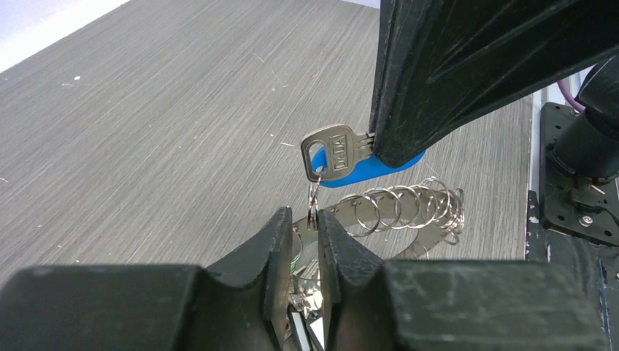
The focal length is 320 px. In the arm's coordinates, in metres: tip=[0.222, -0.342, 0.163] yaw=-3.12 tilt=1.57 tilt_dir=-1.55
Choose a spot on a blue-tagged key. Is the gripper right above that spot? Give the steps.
Blue-tagged key: pixel (349, 164)
Spot straight below the gripper: (304, 215)
Error right in the image ≈ 0.018 m
Error up in the image ≈ -0.001 m
Image right, in the arm's axes = (cos(yaw), sin(yaw)) = (cos(-3.12), sin(-3.12)) = (-1.000, -0.022)
Image up, in the arm's axes = (-sin(yaw), cos(yaw)) = (0.022, -1.000)
Move = error right × image right + error up × image up = 0.018 × (-1.000, -0.022) + (-0.001) × (0.022, -1.000) = (-0.018, 0.001) m
Goal = tip + move = (0.222, -0.342) + (-0.018, 0.001) = (0.204, -0.341) m
Distance to move = √((-0.018)² + 0.001²) = 0.018 m
Lined up (within 0.02 m)? 0.018 < 0.02, so yes
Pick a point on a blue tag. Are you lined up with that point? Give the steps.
Blue tag: pixel (370, 168)
Spot straight below the gripper: (304, 215)
Error right in the image ≈ 0.026 m
Error up in the image ≈ 0.000 m
Image right, in the arm's axes = (cos(yaw), sin(yaw)) = (cos(-3.12), sin(-3.12)) = (-1.000, -0.022)
Image up, in the arm's axes = (-sin(yaw), cos(yaw)) = (0.022, -1.000)
Move = error right × image right + error up × image up = 0.026 × (-1.000, -0.022) + 0.000 × (0.022, -1.000) = (-0.026, -0.001) m
Goal = tip + move = (0.222, -0.342) + (-0.026, -0.001) = (0.196, -0.343) m
Distance to move = √((-0.026)² + (-0.001)²) = 0.026 m
Lined up (within 0.02 m)? 0.026 ≥ 0.02, so no
